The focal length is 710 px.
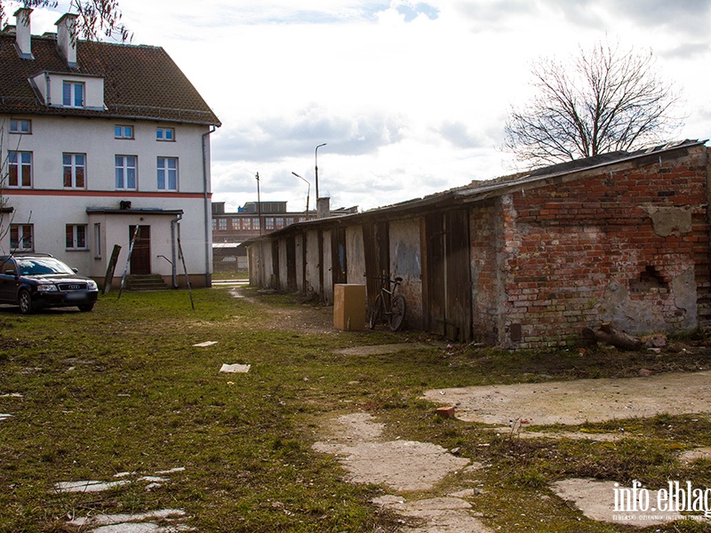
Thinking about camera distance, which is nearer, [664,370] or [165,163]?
[664,370]

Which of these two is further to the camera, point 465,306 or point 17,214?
point 17,214

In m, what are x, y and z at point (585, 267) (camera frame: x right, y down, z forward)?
(3.52, 0.02, 10.88)

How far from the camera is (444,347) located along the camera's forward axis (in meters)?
11.9

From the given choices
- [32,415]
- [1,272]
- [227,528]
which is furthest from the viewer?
[1,272]

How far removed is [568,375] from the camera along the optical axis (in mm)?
9108

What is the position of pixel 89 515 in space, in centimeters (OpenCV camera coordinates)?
(-160, 150, 426)

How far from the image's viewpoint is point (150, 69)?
115ft

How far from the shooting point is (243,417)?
6927 mm

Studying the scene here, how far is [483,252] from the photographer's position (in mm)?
11240

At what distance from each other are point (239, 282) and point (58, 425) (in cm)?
3624

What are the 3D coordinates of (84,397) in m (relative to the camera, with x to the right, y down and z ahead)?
(-3.06, 1.48, 8.01)

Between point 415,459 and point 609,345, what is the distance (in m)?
5.86

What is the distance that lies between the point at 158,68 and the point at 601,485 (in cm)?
3455

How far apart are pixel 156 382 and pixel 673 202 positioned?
27.0 feet

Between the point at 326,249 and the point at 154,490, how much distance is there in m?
17.2

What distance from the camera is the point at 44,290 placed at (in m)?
18.7

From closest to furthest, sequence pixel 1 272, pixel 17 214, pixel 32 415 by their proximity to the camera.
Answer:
pixel 32 415, pixel 1 272, pixel 17 214

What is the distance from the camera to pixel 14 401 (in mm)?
7717

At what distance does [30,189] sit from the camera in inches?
1188

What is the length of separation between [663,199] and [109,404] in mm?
8663

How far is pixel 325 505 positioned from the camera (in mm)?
4417

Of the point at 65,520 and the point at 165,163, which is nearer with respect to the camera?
the point at 65,520
